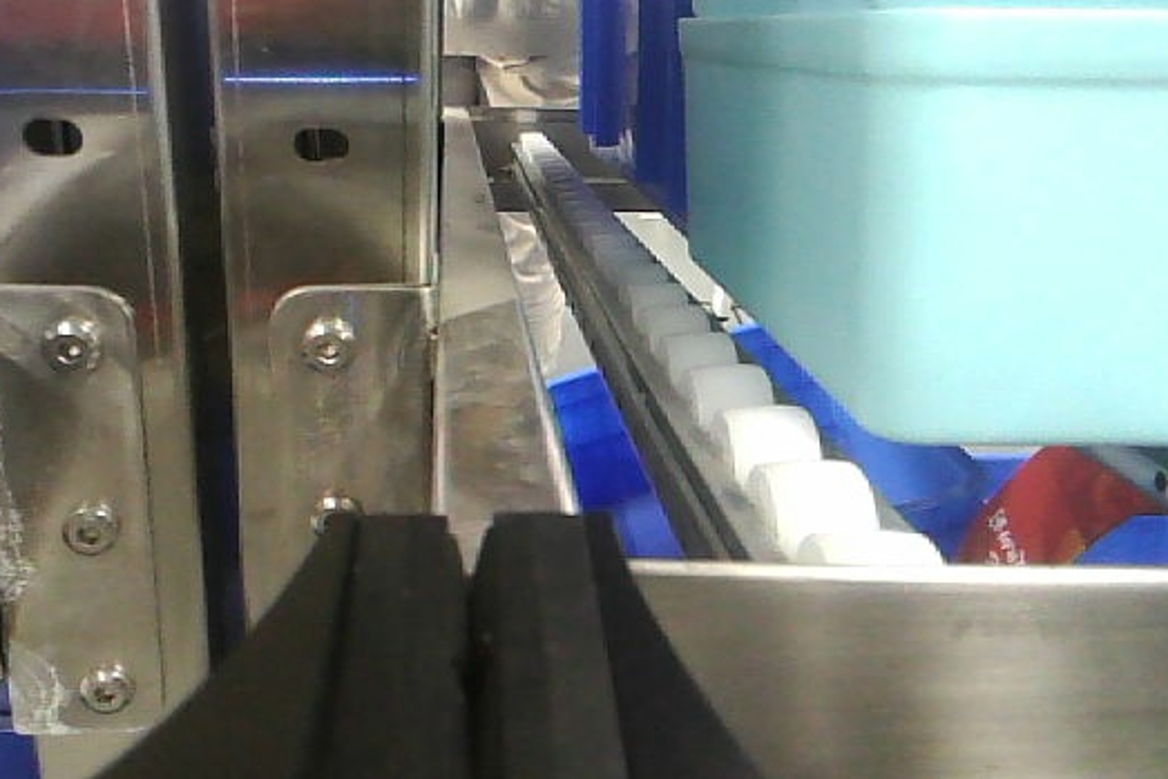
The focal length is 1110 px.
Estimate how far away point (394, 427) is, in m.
0.278
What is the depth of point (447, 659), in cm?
8.6
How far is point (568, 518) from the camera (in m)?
0.106
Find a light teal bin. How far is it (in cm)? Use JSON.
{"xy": [939, 195], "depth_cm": 25.2}
